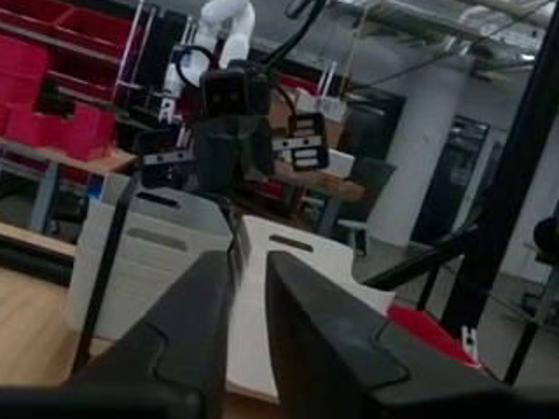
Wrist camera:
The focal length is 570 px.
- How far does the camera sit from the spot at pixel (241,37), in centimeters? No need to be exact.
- 219 cm
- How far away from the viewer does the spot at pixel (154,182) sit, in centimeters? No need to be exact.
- 53 cm
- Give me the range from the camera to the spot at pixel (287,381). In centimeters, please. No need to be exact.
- 9 cm
